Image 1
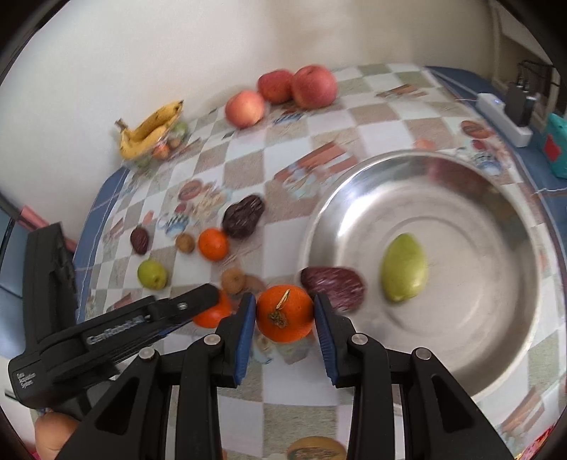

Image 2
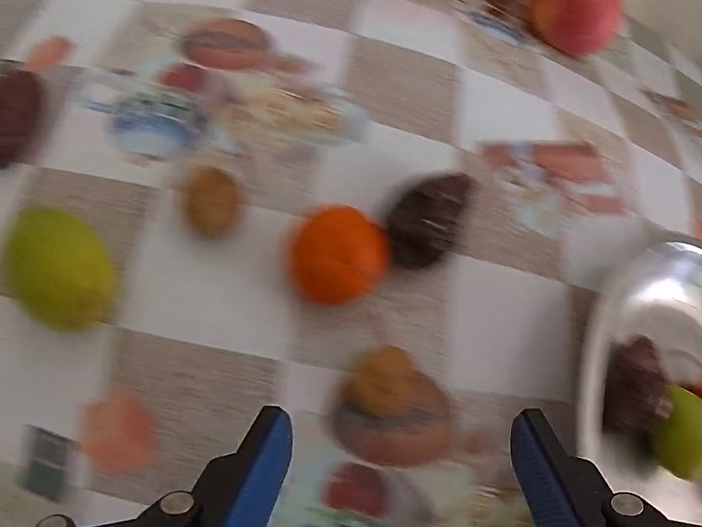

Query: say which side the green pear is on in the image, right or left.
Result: left
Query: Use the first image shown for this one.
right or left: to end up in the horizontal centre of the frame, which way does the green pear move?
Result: left
